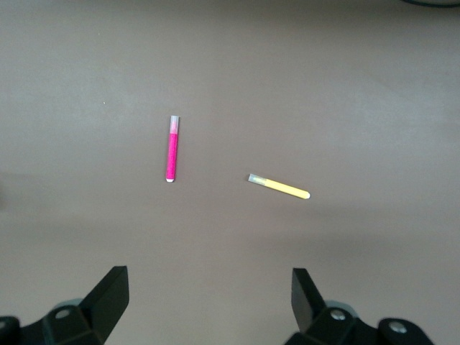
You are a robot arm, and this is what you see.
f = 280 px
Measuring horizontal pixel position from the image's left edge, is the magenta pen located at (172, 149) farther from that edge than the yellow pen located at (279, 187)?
no

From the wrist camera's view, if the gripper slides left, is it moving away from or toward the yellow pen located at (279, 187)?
away from

